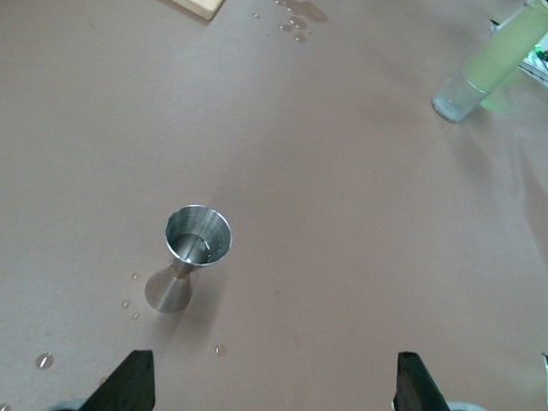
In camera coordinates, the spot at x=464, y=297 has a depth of 20.6 in.
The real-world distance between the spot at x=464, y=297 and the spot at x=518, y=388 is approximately 4.8 in.
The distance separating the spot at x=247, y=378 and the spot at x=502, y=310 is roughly 14.9 in.
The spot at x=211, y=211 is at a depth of 12.0 in.
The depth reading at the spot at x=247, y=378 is 14.5 in.
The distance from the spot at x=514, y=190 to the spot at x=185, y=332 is 25.0 in.
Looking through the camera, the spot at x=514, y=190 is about 28.1 in away.
